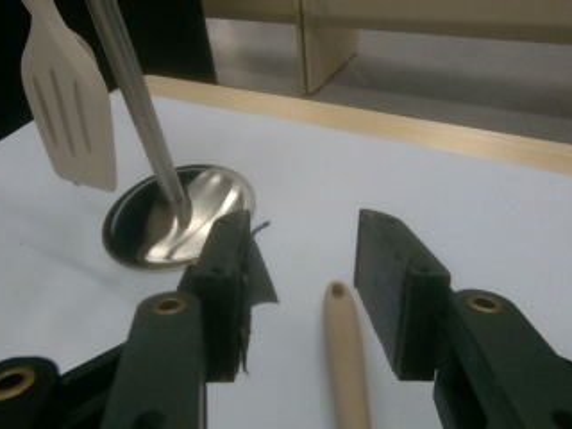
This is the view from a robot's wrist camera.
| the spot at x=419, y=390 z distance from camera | 24 cm |
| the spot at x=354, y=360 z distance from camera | 24 cm |
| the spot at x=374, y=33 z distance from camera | 241 cm |
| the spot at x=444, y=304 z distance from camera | 7 cm |
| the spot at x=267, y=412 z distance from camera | 23 cm |
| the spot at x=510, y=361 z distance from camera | 6 cm |
